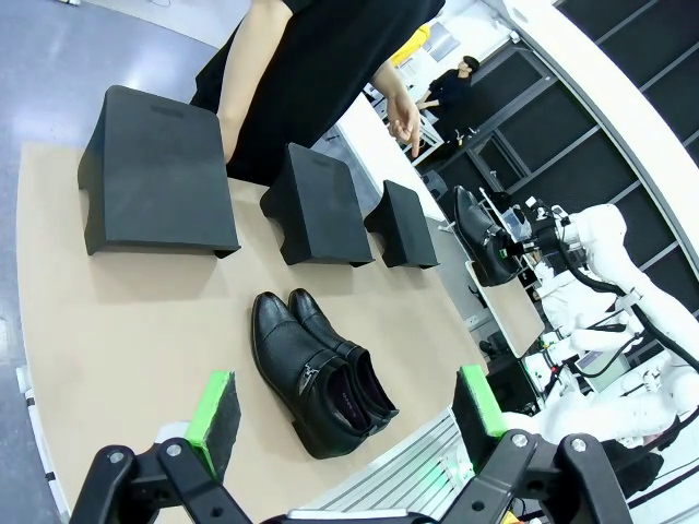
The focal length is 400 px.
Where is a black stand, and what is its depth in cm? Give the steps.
Location: (397, 218)
Endpoints: (384, 187), (408, 265)
Size in the image = √((408 − 384)² + (265 − 187)²) = 82 px
True size ≈ 22.6 cm
Depth = focal length × true size / size in the image = 400 × 22.6 / 82 = 110.2 cm
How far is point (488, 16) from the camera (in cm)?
410.1
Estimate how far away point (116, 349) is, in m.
0.406
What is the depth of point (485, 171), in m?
4.725
